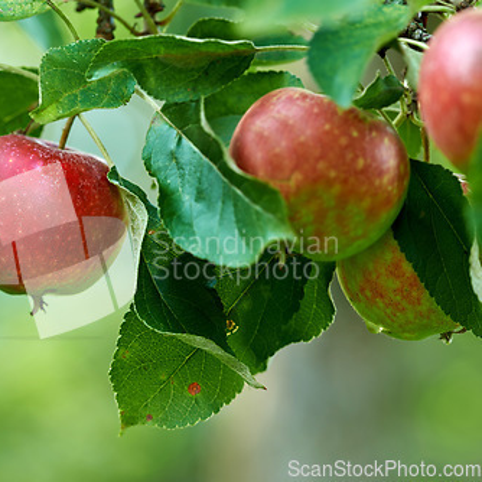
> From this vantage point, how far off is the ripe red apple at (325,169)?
Approx. 39.9 centimeters.
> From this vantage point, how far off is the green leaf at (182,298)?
Approx. 43.5 centimeters.
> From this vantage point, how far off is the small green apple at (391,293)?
Approx. 45.9 centimeters.
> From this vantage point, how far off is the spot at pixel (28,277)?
Approx. 47.4 centimeters.
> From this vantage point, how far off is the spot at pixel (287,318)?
Approx. 46.9 centimeters.
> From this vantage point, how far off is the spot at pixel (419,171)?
Approx. 43.0 centimeters.
